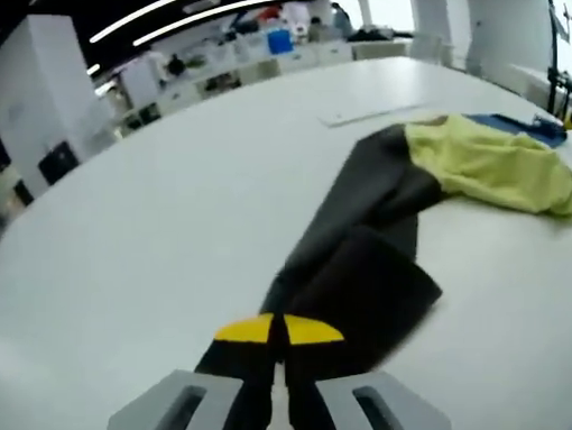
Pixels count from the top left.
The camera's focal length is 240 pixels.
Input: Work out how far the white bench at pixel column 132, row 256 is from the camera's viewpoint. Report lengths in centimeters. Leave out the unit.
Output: 24.3
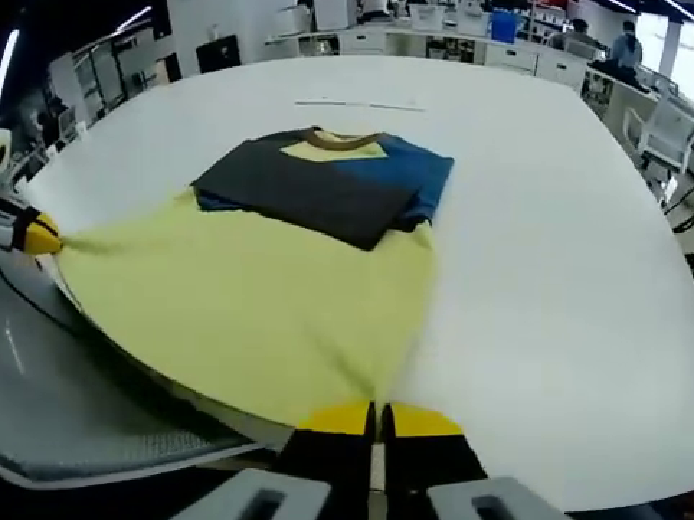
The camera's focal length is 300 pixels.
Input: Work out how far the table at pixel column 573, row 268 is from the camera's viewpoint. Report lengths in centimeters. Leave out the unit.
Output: 23.7
